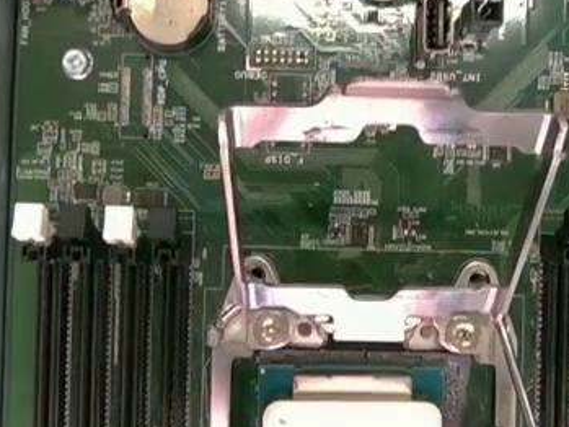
1. How far is the raised metal load plate at (392, 145) from where the picture was taken in cm? Round it.
16 centimetres
2. Report the depth value at the spot at (287, 152). I need it in cm. Round it.
16 centimetres
3. Work out how far the raised metal load plate at (392, 145) is from the spot at (304, 356). I need it in cm. Round it.
6 centimetres
